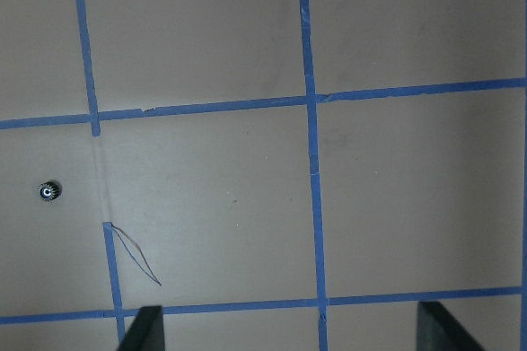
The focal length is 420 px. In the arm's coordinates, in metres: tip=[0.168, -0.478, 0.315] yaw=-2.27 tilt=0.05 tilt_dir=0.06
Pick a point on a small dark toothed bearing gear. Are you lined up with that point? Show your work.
Small dark toothed bearing gear: at (50, 189)
Going straight down, the gripper lands at: (278, 192)
Error right in the picture: about -0.265 m
Error up in the picture: about 0.009 m
Picture right, in the arm's axes = (cos(yaw), sin(yaw)) = (cos(-2.27), sin(-2.27)) = (-0.644, -0.765)
Picture up, in the arm's axes = (-sin(yaw), cos(yaw)) = (0.765, -0.644)
Move = error right * picture right + error up * picture up = -0.265 * (-0.644, -0.765) + 0.009 * (0.765, -0.644) = (0.178, 0.197) m
Goal = tip + move = (0.168, -0.478) + (0.178, 0.197) = (0.346, -0.281) m
Length of the move = sqrt(0.178^2 + 0.197^2) = 0.266 m
Lined up (within 0.02 m)? 0.266 >= 0.02, so no
